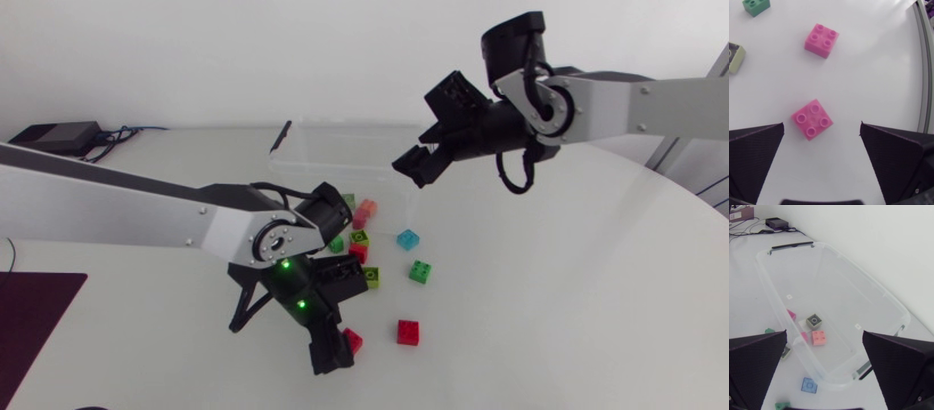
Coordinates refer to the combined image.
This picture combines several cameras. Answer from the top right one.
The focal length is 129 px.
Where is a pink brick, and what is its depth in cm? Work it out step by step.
Position in the image: (812, 118)
Edges: (799, 129), (824, 110)
Span in the image = sqrt((824 - 799)**2 + (129 - 110)**2) = 31 px
Real span ~ 3.1 cm
Depth = focal length * real span / span in the image = 129 * 3.1 / 31 = 12.9 cm
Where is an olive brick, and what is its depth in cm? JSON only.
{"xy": [729, 55], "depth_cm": 11.4}
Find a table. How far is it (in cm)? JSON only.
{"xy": [884, 68], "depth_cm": 17.3}
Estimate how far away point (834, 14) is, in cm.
17.2
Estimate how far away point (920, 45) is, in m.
0.208
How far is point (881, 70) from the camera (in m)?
0.172
